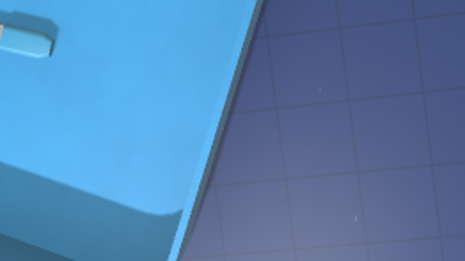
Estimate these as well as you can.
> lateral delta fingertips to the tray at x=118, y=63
left 5.7 centimeters
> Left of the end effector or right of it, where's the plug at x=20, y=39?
left
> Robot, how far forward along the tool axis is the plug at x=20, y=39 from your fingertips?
about 30.1 centimeters
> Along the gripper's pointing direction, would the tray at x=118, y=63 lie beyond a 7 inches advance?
yep
